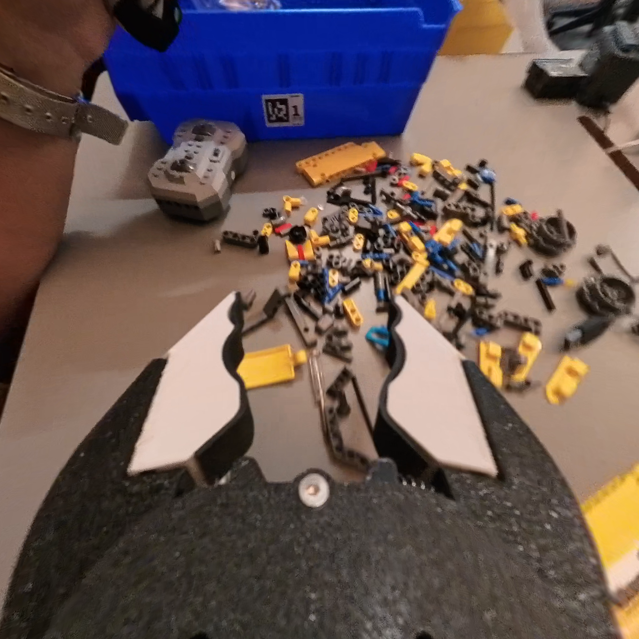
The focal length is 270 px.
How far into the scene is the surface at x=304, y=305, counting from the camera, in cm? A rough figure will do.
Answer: ~21 centimetres
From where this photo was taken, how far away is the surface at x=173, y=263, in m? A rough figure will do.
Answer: ~0.23 metres
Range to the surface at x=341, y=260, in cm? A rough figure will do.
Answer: ~23 centimetres
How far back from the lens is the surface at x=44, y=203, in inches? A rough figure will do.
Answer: ~8 inches
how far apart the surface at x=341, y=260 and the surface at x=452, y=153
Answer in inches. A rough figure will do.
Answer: ~8 inches
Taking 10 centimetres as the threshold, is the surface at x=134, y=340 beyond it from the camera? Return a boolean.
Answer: true
